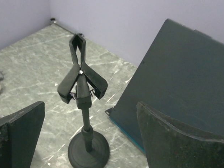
Depth-wise, along the approach, the stand at (88, 149) lies in front of the fingers by 4.5 cm.
In the left-right direction, the stand at (88, 149) is displaced from the claw by 1.3 cm to the left.
I need to move sideways to line up with the clip at (79, 77), and the move is 1.2 cm to the left.
Along the gripper's pointing direction, the clip at (79, 77) lies ahead of the fingertips by 3.0 cm.
